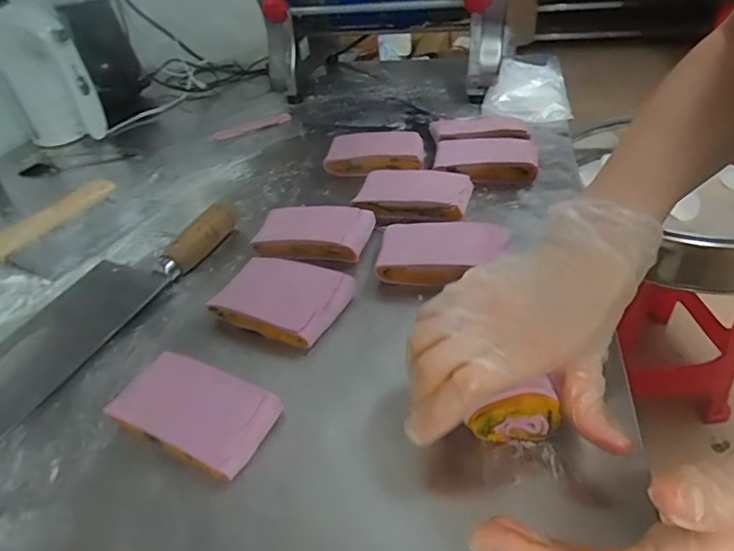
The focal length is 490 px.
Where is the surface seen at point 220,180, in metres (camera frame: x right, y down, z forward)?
(-0.182, -0.118, 0.602)

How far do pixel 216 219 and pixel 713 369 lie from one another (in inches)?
41.42

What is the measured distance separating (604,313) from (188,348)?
1.010ft

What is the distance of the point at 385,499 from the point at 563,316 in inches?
5.99

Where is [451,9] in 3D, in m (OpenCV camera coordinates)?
(0.133, -0.418, 0.773)

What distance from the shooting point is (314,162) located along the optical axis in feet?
1.988

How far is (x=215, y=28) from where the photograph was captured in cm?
94.0

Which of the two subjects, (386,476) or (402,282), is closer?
(386,476)

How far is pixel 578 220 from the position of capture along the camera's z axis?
29.6 centimetres

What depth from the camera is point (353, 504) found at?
0.295 metres

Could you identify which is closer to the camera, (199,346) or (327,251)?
(199,346)

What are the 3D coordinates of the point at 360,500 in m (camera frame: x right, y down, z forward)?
(-0.004, 0.138, 0.297)

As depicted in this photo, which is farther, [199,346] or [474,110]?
[474,110]

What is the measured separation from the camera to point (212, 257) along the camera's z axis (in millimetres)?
468

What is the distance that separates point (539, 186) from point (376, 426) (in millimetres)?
327

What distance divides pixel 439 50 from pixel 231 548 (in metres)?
1.720

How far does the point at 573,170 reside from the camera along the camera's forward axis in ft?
1.802

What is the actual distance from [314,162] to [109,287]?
28.3 cm

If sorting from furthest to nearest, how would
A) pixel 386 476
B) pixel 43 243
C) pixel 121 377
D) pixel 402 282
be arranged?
pixel 43 243 > pixel 402 282 > pixel 121 377 > pixel 386 476

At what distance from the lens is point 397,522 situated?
29.0 cm

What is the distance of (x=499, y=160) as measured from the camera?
1.727 feet

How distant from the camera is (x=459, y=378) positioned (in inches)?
10.39

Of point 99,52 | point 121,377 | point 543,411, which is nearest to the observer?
point 543,411
